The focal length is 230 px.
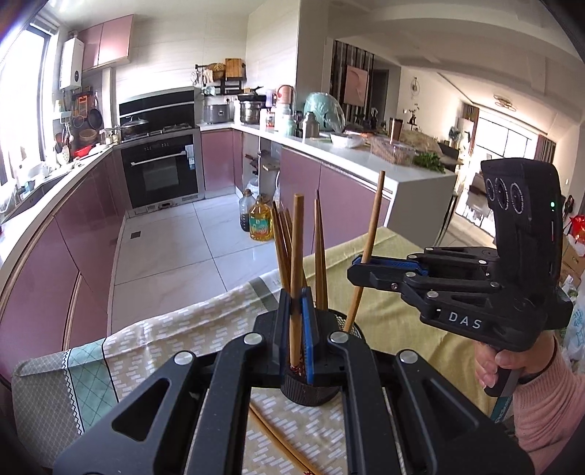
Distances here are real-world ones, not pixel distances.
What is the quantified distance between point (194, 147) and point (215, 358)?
2.276 metres

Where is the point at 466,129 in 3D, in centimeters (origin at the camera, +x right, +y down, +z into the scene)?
(498.7, -310.0, 450.6)

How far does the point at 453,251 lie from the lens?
0.165m

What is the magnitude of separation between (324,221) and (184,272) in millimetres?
988

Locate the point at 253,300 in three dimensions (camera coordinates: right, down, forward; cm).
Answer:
(-6.2, 10.0, 33.9)

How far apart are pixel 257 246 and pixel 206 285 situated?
1.710ft

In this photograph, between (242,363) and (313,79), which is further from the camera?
(313,79)

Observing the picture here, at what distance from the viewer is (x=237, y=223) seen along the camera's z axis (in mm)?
1926

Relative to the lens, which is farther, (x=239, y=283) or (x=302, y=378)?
(x=239, y=283)

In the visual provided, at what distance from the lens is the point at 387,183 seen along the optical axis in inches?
27.54

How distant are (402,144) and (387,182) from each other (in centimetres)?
35.6

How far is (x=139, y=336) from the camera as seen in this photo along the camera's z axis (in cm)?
24.5

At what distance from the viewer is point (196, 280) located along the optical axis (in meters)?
1.341

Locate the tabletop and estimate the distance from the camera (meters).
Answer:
[154,347], 0.240 meters

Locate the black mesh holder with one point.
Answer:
[311, 391]

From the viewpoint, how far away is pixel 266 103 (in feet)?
5.625

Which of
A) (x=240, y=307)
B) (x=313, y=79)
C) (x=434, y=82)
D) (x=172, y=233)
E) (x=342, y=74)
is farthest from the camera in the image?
(x=434, y=82)

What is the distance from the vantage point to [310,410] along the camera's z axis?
20.8 cm

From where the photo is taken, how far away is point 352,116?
3300 mm

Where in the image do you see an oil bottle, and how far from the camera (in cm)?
(260, 223), 165.9 cm
